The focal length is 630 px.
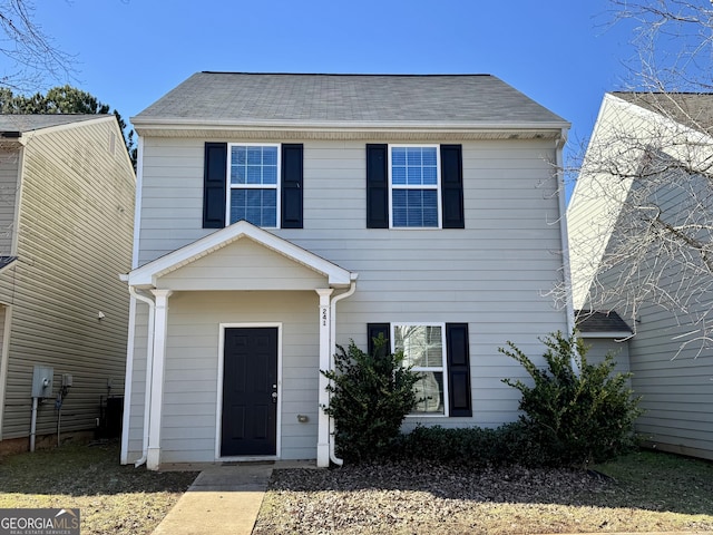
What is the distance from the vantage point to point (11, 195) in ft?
34.3

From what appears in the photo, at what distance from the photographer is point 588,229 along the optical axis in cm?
1373

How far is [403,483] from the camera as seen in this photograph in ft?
25.4

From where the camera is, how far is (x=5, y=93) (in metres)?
6.98

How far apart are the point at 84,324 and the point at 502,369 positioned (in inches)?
340

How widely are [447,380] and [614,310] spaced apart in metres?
4.80

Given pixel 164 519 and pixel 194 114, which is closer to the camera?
pixel 164 519

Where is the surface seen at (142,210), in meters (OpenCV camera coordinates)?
(-3.33, -0.89, 9.76)

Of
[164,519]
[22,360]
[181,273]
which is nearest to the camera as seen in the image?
[164,519]

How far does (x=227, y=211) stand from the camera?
32.3ft

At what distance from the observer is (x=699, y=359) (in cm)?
996

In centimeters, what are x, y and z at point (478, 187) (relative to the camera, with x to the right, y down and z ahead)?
(197, -128, 1014)

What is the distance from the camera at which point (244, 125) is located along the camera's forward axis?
32.0 feet

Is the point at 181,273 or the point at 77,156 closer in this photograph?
the point at 181,273

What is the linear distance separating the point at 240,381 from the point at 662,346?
7204 millimetres

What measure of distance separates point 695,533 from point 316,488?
159 inches

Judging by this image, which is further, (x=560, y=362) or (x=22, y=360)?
(x=22, y=360)

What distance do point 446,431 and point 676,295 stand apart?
429 cm

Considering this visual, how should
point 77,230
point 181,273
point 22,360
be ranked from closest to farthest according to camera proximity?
1. point 181,273
2. point 22,360
3. point 77,230

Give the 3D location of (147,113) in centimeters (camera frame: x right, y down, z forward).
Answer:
(-327, -242, 985)

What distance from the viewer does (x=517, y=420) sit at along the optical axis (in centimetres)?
944

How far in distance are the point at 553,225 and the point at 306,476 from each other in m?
5.46

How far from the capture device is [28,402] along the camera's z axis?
1083cm
